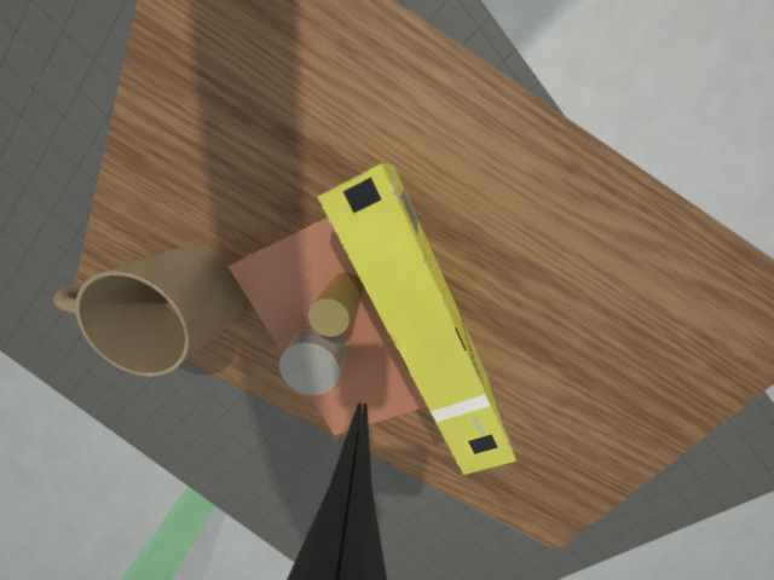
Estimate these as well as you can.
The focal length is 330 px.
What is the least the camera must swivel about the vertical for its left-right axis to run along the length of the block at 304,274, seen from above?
about 65°
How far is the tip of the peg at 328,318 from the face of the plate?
about 0.050 metres
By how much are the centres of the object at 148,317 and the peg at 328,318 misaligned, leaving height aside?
about 0.133 metres
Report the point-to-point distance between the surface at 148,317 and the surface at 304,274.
about 0.139 metres
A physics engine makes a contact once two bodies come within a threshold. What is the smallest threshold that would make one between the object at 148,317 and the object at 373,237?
about 0.117 metres
